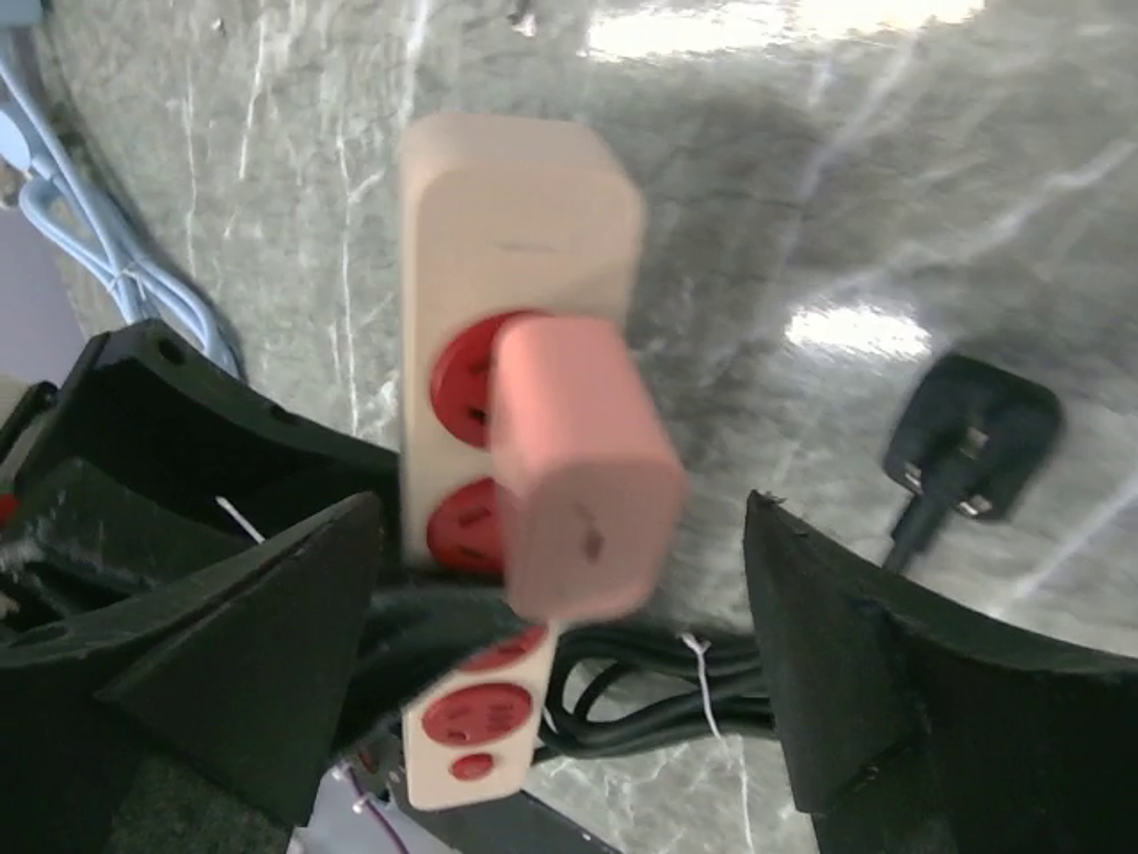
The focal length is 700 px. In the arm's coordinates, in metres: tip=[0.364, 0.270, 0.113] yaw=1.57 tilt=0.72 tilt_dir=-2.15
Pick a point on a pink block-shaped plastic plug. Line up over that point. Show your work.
Pink block-shaped plastic plug: at (578, 490)
Spot straight below the gripper: (757, 359)
Gap right in the picture ≈ 0.021 m (measured in the arm's xy plane; from this camera angle, the point appears left of the landing spot)
Gap up in the picture ≈ 0.025 m (measured in the arm's xy plane; from this camera angle, the point appears below the landing spot)
Picture right, in the arm's axes = (cos(yaw), sin(yaw)) = (cos(1.57), sin(1.57)) = (0.001, 1.000)
Picture up, in the arm's axes = (-sin(yaw), cos(yaw)) = (-1.000, 0.001)
Move = gap right * picture right + gap up * picture up = 0.021 * (0.001, 1.000) + 0.025 * (-1.000, 0.001) = (-0.025, 0.021) m
Goal = tip + move = (0.364, 0.270) + (-0.025, 0.021) = (0.339, 0.291) m
Distance to move = sqrt((-0.025)^2 + 0.021^2) = 0.033 m
Lined up before the move (within 0.02 m)? 0.033 >= 0.02, so no
